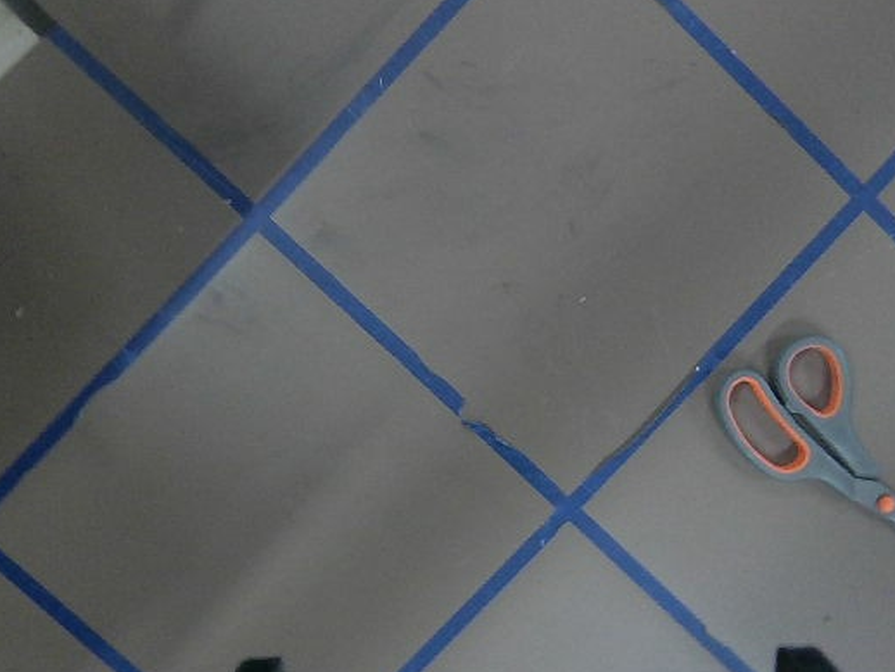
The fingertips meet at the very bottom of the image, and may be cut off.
The Euclidean distance from the gripper fingertips to the scissors is 0.354 metres.
